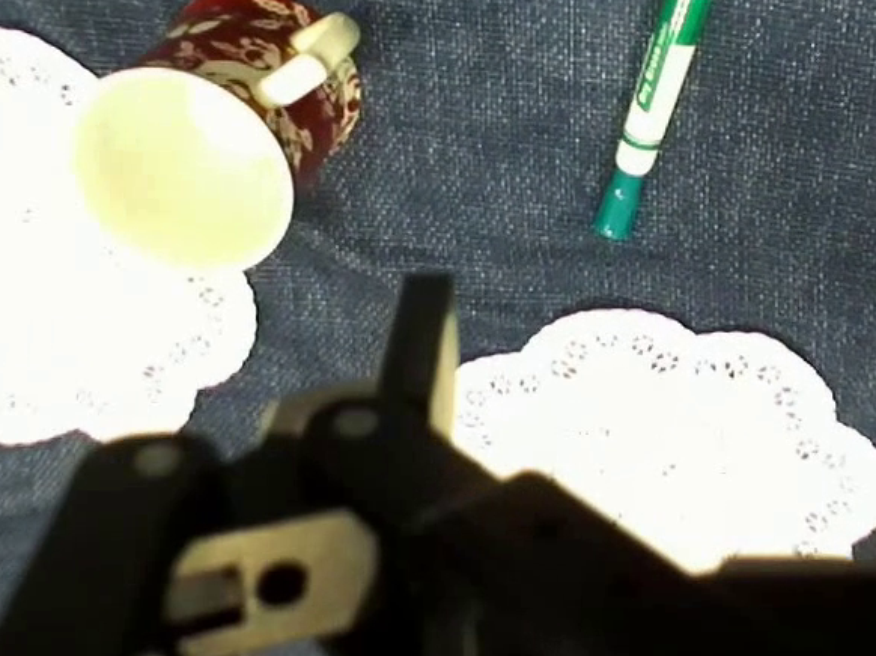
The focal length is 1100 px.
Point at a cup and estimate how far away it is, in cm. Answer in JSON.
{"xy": [214, 124], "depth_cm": 41.8}
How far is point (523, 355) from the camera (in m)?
0.567
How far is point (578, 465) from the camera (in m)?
0.601
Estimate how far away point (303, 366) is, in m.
0.591
